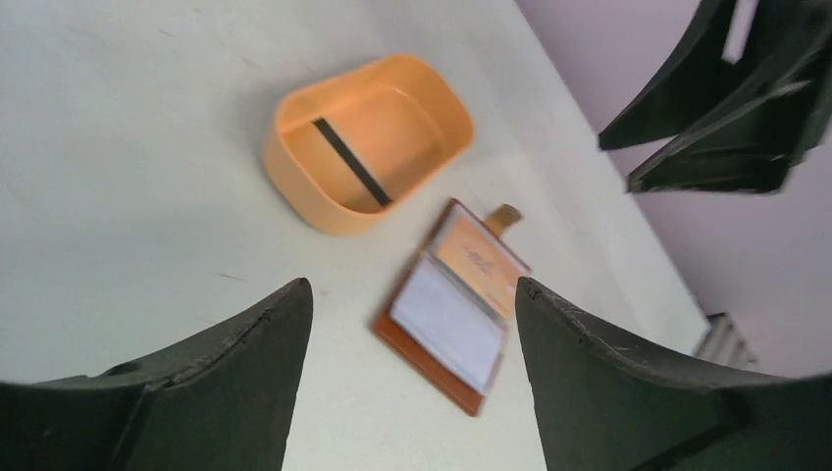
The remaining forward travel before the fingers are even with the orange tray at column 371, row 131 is 9 inches.
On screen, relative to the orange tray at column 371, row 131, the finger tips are lower.
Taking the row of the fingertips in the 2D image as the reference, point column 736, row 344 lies below it.
